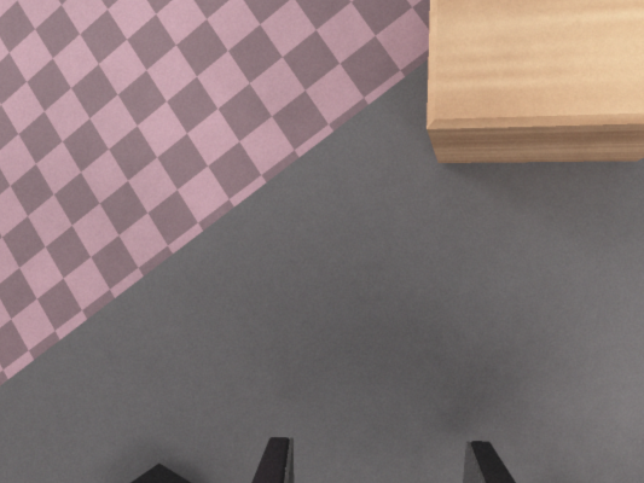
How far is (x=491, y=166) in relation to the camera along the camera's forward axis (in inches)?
5.51

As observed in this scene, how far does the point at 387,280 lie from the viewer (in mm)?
146

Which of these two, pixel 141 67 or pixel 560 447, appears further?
pixel 141 67

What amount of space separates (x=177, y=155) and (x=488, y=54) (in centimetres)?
9.5

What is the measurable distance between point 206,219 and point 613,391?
4.41 inches

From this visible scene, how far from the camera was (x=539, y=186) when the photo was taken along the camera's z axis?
13.7 centimetres

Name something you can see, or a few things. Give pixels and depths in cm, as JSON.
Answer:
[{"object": "cube", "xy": [564, 57], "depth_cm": 9.4}]

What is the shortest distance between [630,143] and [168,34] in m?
0.123

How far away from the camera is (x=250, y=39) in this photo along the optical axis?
0.157 meters

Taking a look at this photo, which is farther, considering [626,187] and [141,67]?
[141,67]

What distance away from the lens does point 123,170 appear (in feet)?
0.546

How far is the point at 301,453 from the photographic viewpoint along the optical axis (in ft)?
0.496

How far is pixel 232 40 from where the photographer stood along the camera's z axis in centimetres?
15.8

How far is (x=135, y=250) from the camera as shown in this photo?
165 mm

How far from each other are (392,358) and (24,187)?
0.401ft

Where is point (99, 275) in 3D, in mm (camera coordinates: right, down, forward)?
(-66, 10, 168)

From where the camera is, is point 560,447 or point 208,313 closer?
point 560,447

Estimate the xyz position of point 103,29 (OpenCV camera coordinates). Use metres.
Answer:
(-0.065, -0.063, 0.168)
